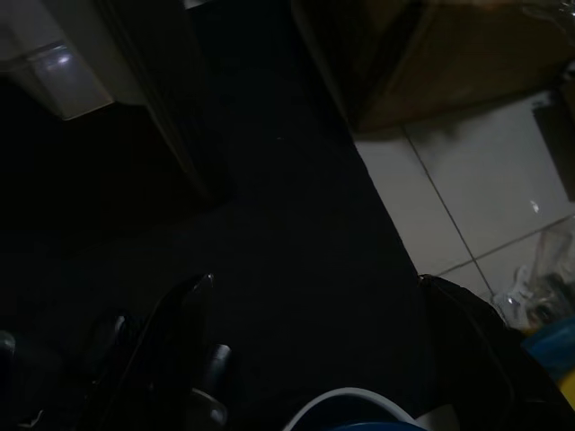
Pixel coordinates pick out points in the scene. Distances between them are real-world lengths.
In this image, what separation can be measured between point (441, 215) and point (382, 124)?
0.225 metres

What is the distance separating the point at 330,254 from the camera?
2.271 ft

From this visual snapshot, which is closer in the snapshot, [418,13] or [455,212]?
[418,13]

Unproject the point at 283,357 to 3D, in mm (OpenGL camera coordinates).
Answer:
(-8, -255, -633)

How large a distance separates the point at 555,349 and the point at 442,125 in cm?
48.3

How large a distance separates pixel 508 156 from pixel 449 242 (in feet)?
0.852

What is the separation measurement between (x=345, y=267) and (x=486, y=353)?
2.040 ft

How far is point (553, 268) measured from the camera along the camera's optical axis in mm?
728

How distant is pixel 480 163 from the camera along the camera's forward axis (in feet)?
2.607

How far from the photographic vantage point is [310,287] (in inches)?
26.45

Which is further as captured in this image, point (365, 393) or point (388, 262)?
point (388, 262)

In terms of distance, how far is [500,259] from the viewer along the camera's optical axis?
2.396 ft

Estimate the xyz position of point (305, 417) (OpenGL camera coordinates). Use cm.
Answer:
(2.0, -24.7, -43.6)

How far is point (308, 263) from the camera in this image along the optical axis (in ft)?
2.244

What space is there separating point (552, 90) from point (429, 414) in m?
0.780

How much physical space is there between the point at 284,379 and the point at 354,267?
23.4cm

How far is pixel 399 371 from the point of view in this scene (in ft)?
2.117

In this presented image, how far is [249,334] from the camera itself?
64.1cm

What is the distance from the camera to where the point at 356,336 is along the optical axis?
655 mm

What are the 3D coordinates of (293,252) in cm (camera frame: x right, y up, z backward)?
(1.0, -7.8, -68.7)
